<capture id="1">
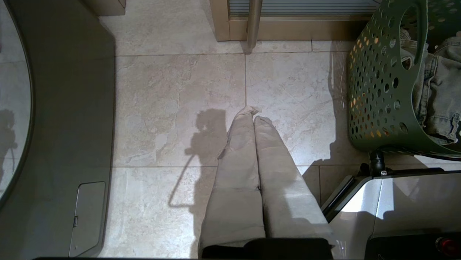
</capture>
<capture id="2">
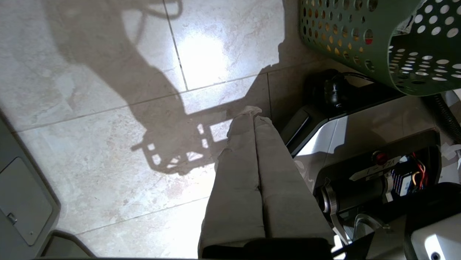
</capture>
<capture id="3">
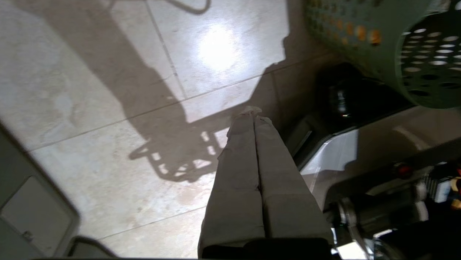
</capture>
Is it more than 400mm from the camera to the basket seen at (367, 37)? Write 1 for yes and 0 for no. 0
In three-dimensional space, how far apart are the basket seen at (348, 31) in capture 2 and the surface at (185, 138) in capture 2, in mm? 483
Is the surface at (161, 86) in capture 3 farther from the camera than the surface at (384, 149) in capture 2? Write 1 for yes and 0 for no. 1
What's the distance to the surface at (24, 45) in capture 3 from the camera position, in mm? 499
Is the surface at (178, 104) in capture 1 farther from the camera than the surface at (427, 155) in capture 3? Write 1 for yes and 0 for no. 1
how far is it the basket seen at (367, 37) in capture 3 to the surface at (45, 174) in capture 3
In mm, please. 796
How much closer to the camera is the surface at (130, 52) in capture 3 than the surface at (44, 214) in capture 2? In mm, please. 88
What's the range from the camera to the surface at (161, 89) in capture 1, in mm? 785
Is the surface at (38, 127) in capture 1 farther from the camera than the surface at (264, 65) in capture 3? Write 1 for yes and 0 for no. 0
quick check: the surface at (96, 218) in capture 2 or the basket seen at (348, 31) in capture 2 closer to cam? basket seen at (348, 31) in capture 2
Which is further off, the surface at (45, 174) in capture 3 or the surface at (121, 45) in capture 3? surface at (45, 174) in capture 3
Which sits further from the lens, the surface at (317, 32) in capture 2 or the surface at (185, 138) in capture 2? surface at (185, 138) in capture 2
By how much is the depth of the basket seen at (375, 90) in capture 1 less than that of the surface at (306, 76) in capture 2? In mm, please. 166
